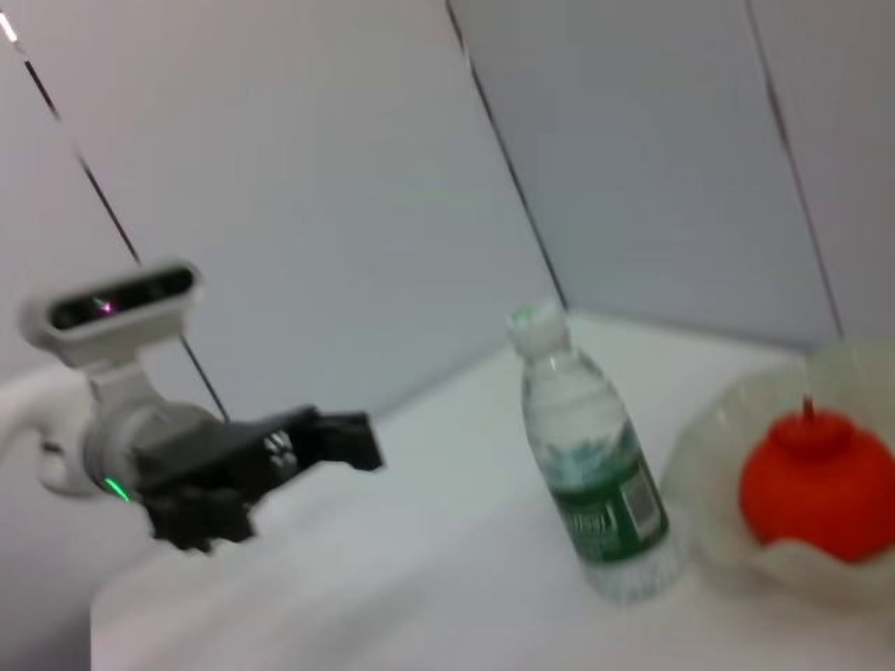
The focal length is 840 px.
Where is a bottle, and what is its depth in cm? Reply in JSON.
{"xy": [596, 484], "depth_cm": 47.4}
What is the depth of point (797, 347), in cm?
69.6
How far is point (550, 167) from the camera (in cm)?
89.5
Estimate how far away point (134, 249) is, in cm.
83.3
